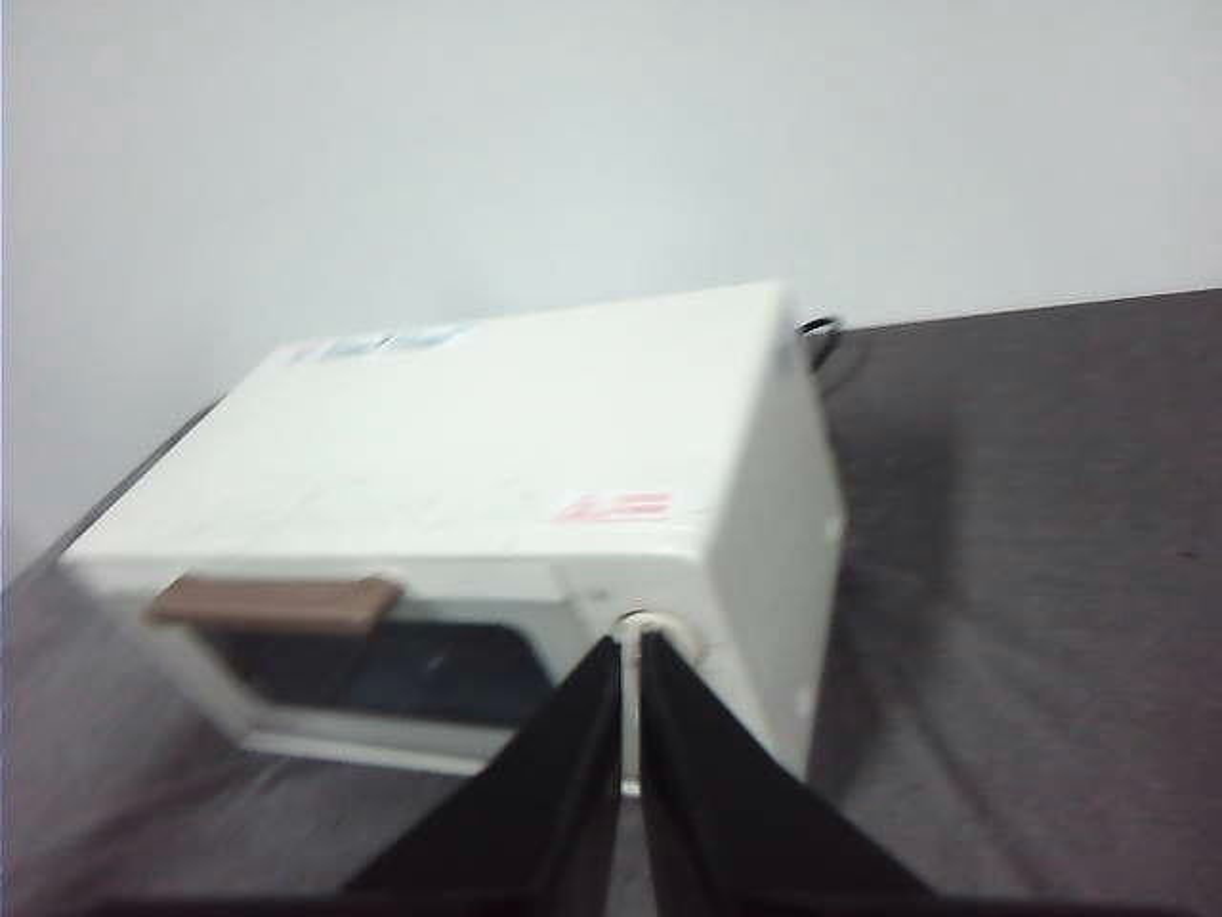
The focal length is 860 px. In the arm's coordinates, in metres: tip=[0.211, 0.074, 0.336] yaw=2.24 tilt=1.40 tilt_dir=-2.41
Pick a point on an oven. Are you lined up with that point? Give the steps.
Oven: pixel (518, 497)
Where the gripper would land if it went straight down: below the image
Offset right in the image ≈ -0.083 m
Offset up in the image ≈ 0.212 m
Image right, in the arm's axes = (cos(yaw), sin(yaw)) = (cos(2.24), sin(2.24)) = (-0.620, 0.784)
Image up, in the arm's axes = (-sin(yaw), cos(yaw)) = (-0.784, -0.620)
Move = offset right × image right + offset up × image up = -0.083 × (-0.620, 0.784) + 0.212 × (-0.784, -0.620) = (-0.115, -0.197) m
New position = tip + move = (0.211, 0.074) + (-0.115, -0.197) = (0.096, -0.123) m
Distance to move = √((-0.115)² + (-0.197)²) = 0.228 m
Lined up (within 0.02 m)? 0.228 ≥ 0.02, so no
